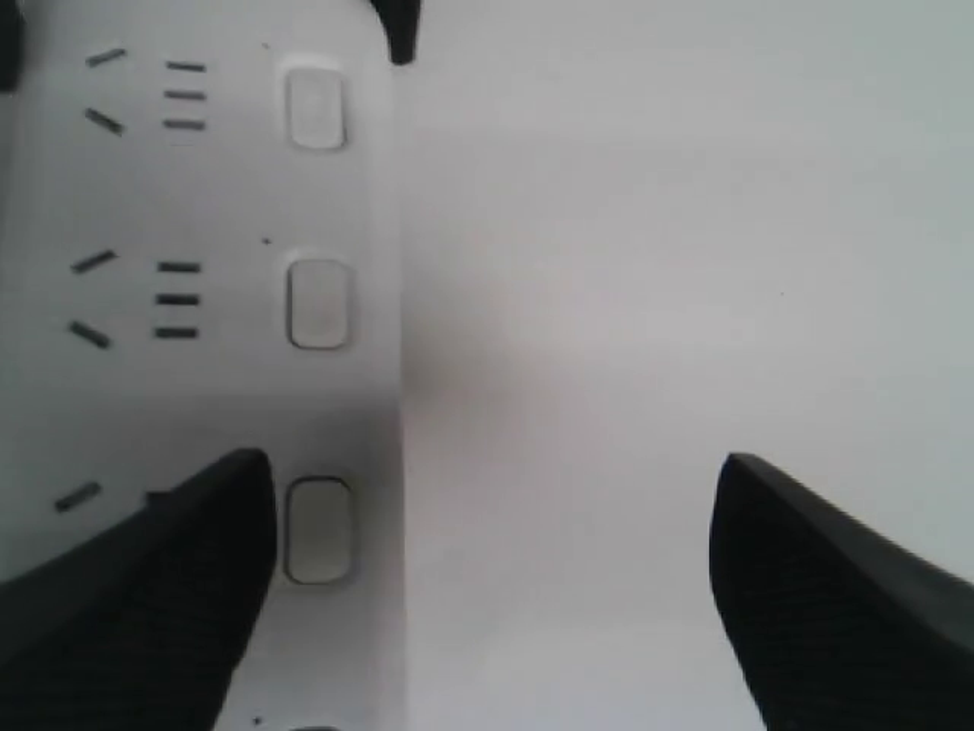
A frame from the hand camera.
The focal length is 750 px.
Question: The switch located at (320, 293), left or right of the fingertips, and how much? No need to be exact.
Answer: Left: 3 centimetres

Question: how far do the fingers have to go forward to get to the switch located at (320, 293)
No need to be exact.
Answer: Roughly 4 centimetres

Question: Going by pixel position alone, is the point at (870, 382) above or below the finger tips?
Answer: Above

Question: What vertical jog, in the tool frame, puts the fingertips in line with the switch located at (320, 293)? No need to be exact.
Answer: Up: 3 centimetres

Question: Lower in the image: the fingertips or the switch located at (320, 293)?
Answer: The fingertips

